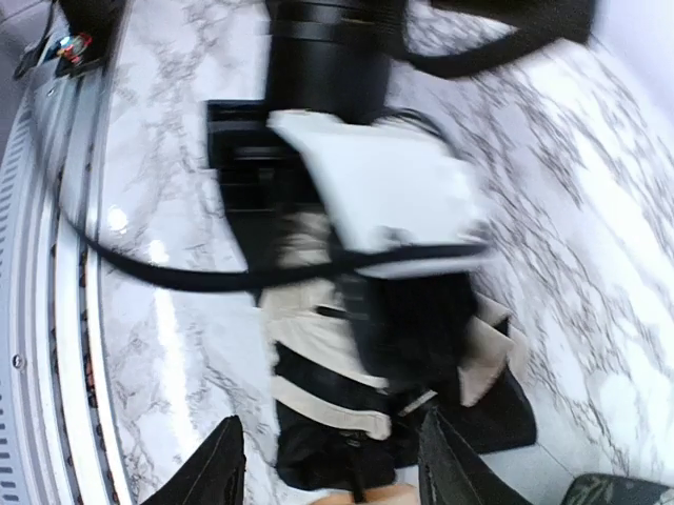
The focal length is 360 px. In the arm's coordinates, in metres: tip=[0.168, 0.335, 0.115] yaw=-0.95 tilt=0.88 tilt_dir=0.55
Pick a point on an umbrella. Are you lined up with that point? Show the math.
Umbrella: pixel (337, 379)
Going straight down, the gripper lands at: (320, 424)
Gap right in the image ≈ 0.007 m
Gap up in the image ≈ 0.021 m
Image right, in the arm's axes = (cos(yaw), sin(yaw)) = (cos(-0.95), sin(-0.95)) = (0.582, -0.813)
Image up, in the arm's axes = (-sin(yaw), cos(yaw)) = (0.813, 0.582)
Move = gap right · image right + gap up · image up = 0.007 · (0.582, -0.813) + 0.021 · (0.813, 0.582) = (0.021, 0.007) m
Goal = tip + move = (0.168, 0.335) + (0.021, 0.007) = (0.189, 0.342) m
Length of the move = √(0.021² + 0.007²) = 0.022 m
Lined up (within 0.02 m)? 0.022 ≥ 0.02, so no
